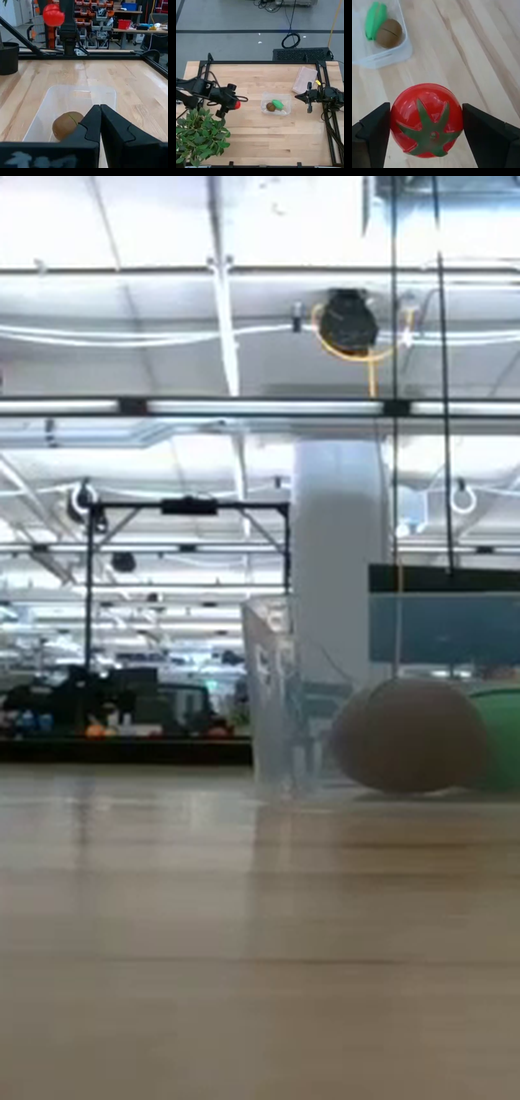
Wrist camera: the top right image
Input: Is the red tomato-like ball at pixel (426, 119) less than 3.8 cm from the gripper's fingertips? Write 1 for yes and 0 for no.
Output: 1
